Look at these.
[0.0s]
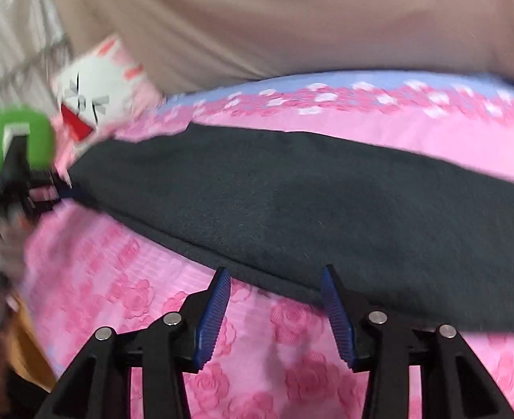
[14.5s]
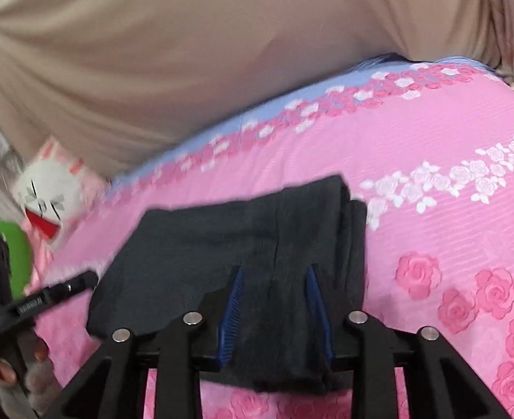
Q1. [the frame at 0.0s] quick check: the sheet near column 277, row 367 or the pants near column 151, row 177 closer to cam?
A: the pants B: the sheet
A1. B

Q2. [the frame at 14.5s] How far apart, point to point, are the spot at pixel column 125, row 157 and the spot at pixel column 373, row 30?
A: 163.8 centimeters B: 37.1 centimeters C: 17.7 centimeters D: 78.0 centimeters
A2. D

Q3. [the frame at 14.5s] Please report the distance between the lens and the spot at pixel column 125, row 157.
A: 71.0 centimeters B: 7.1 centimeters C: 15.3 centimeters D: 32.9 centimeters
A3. A

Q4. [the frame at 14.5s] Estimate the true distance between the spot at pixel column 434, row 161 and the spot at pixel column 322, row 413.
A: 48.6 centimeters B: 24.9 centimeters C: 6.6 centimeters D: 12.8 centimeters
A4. B

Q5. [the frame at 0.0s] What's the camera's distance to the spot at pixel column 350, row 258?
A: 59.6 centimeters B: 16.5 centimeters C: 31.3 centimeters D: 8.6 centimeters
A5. B

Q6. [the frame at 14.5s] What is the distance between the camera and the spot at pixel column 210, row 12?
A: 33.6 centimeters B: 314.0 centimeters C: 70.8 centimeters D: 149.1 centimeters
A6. A

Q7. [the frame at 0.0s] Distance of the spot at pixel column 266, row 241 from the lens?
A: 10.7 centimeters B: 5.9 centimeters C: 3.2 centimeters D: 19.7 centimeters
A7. D

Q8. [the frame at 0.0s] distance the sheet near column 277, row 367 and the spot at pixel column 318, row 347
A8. 2.8 centimeters.

